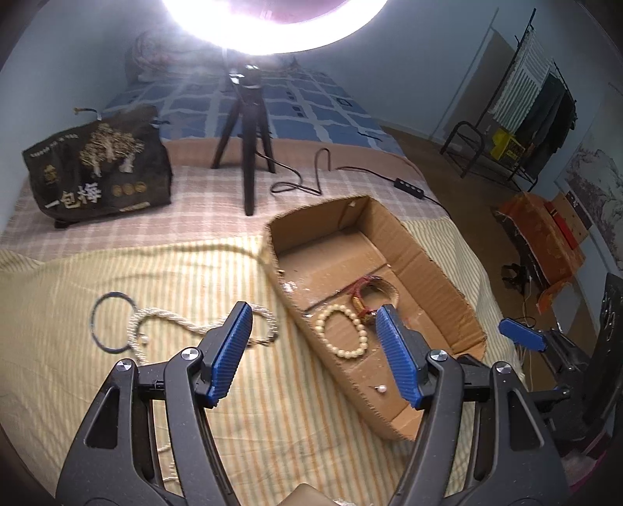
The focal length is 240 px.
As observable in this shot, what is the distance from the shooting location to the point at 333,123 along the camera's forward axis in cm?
65.3

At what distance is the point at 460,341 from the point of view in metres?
0.25

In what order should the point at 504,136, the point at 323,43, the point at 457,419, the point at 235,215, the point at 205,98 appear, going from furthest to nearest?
the point at 504,136 → the point at 205,98 → the point at 235,215 → the point at 323,43 → the point at 457,419

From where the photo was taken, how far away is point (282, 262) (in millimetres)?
286

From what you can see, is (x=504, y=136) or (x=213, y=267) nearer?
(x=213, y=267)

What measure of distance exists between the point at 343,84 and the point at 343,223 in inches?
59.96

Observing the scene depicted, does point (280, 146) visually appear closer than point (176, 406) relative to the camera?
No

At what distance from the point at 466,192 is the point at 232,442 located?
5.932ft

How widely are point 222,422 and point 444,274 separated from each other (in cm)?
29.7

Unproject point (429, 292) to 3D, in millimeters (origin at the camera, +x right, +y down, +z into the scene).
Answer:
(154, 61, 285)

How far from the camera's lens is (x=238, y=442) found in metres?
0.16

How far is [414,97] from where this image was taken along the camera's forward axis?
59.70 inches

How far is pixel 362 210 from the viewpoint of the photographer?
1.098ft

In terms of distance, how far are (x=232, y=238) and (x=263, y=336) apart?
0.412 feet

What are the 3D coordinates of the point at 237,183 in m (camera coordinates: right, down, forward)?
(-0.120, -0.100, 0.365)

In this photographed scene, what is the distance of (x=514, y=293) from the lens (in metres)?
0.92

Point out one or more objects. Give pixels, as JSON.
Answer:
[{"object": "pearl necklace", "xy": [170, 316]}]

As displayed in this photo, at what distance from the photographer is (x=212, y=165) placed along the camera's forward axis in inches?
14.67
